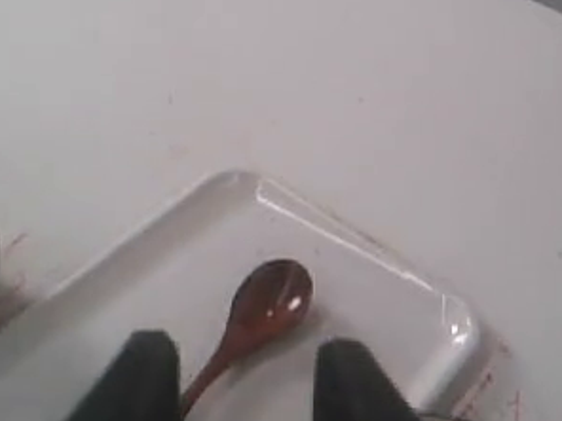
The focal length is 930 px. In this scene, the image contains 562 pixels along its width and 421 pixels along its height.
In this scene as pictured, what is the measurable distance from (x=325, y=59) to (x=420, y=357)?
0.282 meters

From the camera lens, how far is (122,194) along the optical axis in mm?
610

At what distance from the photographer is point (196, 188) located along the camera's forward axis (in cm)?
60.5

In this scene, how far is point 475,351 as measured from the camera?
1.765 ft

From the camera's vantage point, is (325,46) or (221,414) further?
(325,46)

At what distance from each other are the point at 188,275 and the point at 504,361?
0.187 metres

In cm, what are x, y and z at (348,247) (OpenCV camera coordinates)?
(4.2, 2.3, 58.9)

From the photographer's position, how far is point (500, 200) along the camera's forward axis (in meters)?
0.626

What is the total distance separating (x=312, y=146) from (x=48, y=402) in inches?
10.16

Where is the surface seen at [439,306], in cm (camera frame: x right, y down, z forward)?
(9.3, 5.6, 56.1)

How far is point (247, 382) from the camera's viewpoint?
0.514 m

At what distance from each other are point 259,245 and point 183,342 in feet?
0.283

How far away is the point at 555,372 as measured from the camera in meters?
0.532

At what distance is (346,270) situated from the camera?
0.574 meters

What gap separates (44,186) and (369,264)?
21.7 centimetres

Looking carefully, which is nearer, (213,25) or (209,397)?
(209,397)

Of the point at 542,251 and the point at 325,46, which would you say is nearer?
the point at 542,251

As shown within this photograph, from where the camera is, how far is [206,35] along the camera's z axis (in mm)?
746

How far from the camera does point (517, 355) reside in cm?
53.8

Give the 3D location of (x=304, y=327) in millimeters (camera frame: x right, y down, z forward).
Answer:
(13, 67, 542)

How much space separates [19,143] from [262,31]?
0.224 m
